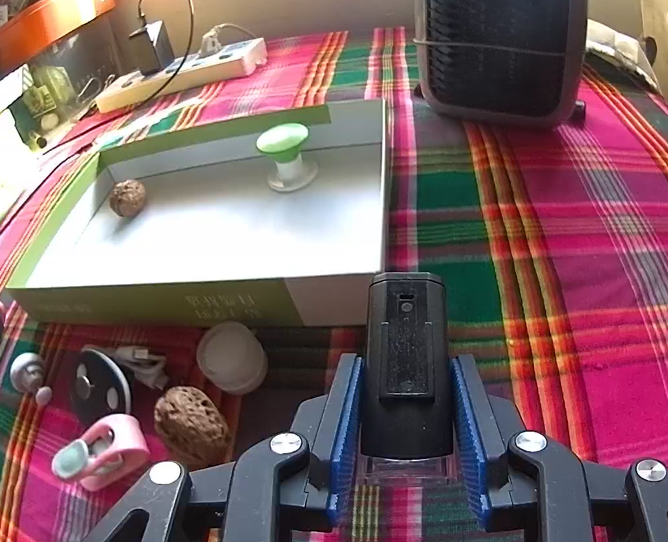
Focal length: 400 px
If I drew a straight line from the black case located at (406, 350) to the point at (357, 290), how long would it be?
1. 7.2 cm
2. 4.9 cm
3. 15.5 cm
4. 10.5 cm
Answer:
2
If I drew a straight line from the point at (89, 454) to the point at (391, 432), how long would it be?
1. 8.2 cm
2. 3.2 cm
3. 13.0 cm
4. 5.1 cm
Answer:
3
If I drew a straight line from the point at (529, 107) to the point at (661, 68), how long would it be?
1. 70.8 cm
2. 32.2 cm
Answer:
2
If I drew a straight line from the point at (308, 322) to the point at (78, 411), how long would it be?
1. 12.6 cm
2. 25.8 cm
Answer:
1
